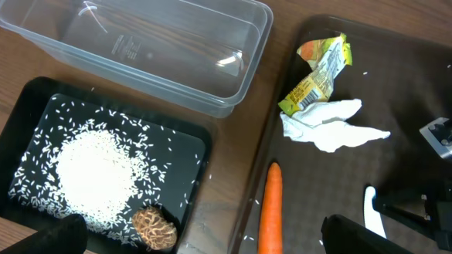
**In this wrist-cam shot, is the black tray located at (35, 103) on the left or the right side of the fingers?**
left

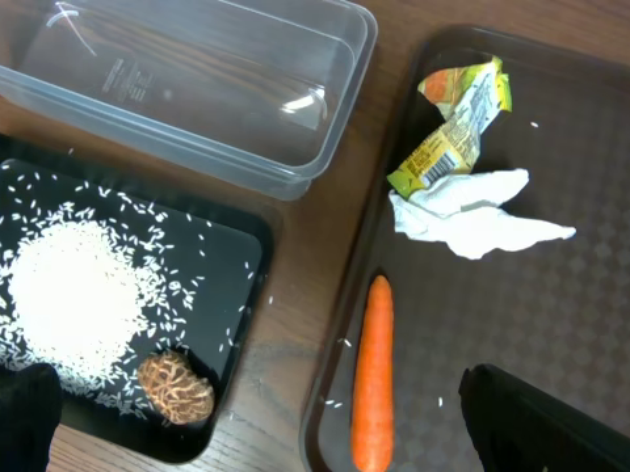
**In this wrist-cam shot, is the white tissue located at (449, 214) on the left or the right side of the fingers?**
right

